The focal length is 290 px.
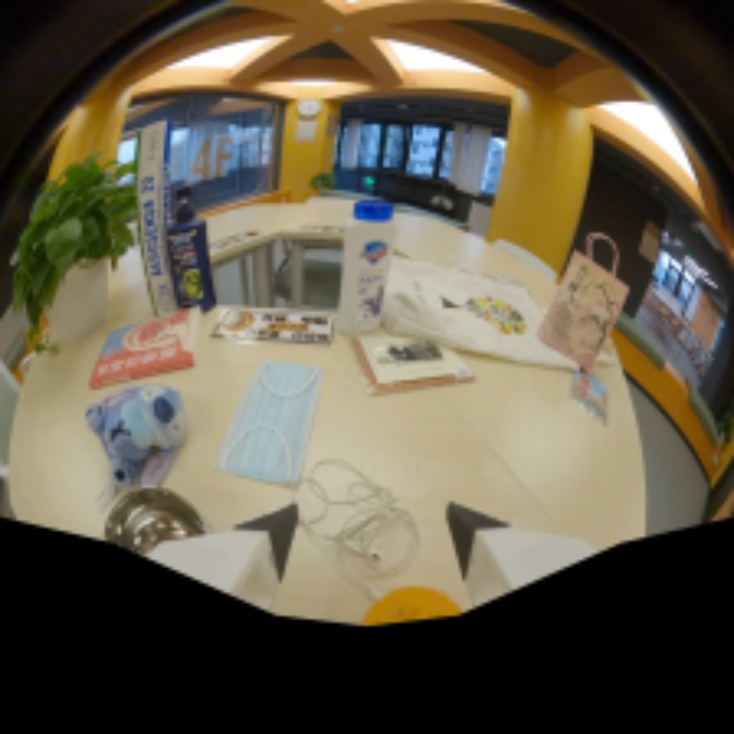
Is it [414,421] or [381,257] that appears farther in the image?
[381,257]

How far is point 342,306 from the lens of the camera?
16.48 inches

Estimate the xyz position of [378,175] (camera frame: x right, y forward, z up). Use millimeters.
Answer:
(207, 4371, 3553)

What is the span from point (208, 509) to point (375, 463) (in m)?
0.18

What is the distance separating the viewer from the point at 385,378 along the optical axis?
0.37 metres

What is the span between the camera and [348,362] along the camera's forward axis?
1.314 feet

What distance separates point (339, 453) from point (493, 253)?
1.02 meters

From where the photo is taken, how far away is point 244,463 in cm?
26.1

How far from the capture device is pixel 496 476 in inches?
11.12

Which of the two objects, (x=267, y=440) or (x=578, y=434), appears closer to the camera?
(x=267, y=440)

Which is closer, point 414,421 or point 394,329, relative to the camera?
point 414,421

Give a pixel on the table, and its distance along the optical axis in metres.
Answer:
(525, 450), 0.313 metres

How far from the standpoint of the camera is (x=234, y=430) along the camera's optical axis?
29.0 cm

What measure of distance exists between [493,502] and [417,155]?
5.40 meters

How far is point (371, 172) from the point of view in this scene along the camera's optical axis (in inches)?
171.36

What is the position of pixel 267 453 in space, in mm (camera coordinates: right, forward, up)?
(-103, 274, -88)

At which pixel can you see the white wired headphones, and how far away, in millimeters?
(358, 512), 242 millimeters

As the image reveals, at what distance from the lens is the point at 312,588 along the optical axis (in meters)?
0.18

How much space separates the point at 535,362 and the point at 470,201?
4.29m
